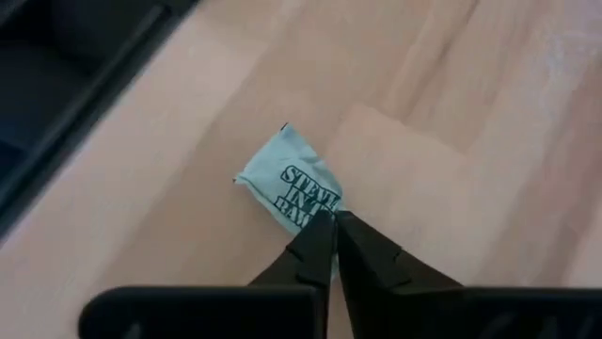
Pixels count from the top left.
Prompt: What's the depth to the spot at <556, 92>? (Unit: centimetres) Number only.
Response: 10.5

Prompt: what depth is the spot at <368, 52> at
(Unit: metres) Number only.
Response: 0.113

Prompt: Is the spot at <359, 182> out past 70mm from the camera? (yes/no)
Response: Yes.

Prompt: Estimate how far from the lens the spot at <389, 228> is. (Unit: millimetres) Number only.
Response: 99

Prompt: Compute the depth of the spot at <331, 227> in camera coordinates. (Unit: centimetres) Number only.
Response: 9.2

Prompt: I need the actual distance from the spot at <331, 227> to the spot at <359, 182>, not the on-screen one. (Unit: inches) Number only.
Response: 0.8

